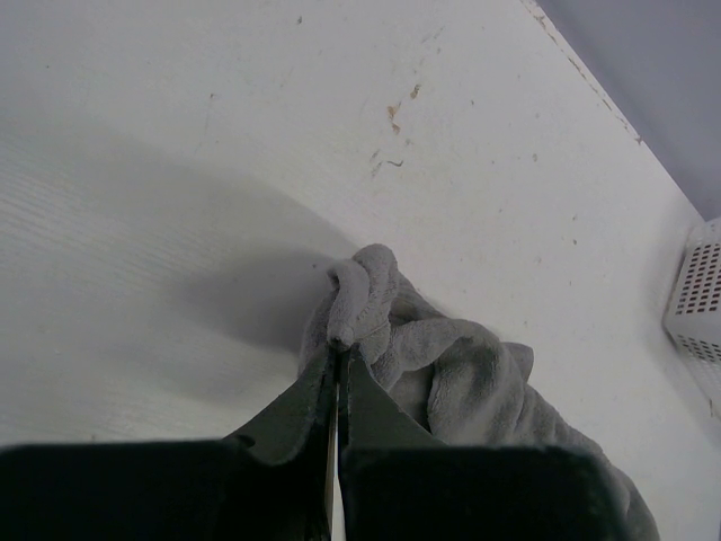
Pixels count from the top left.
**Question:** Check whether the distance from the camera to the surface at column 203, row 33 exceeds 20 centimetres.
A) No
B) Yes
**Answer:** B

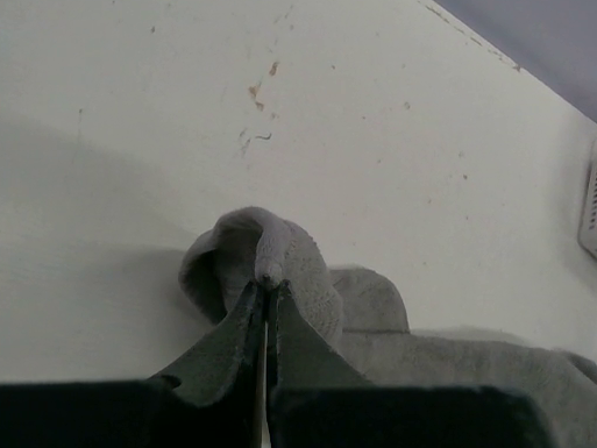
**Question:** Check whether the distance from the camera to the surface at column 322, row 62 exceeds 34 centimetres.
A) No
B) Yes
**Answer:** B

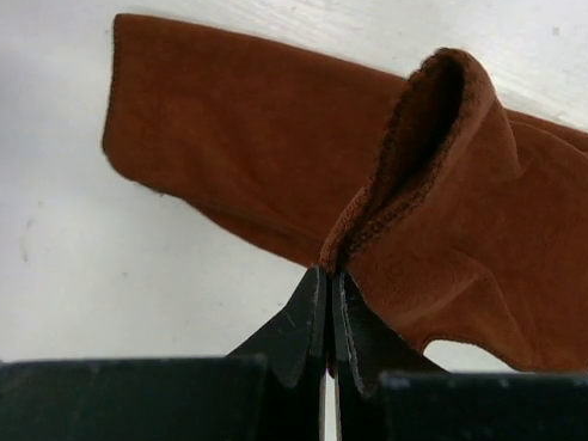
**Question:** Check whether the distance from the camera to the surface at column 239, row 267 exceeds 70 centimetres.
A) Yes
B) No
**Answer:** B

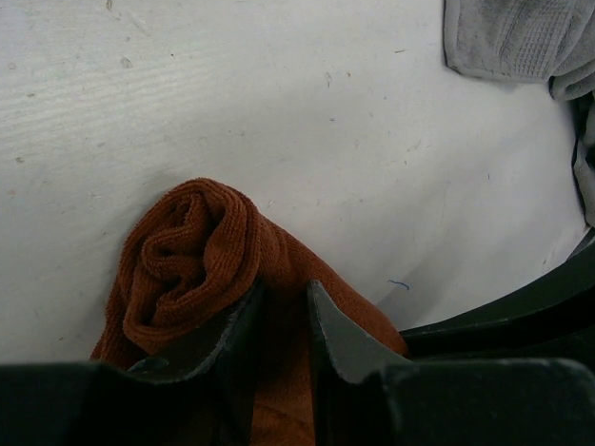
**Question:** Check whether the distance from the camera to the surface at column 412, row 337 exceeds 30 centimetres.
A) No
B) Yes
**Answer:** A

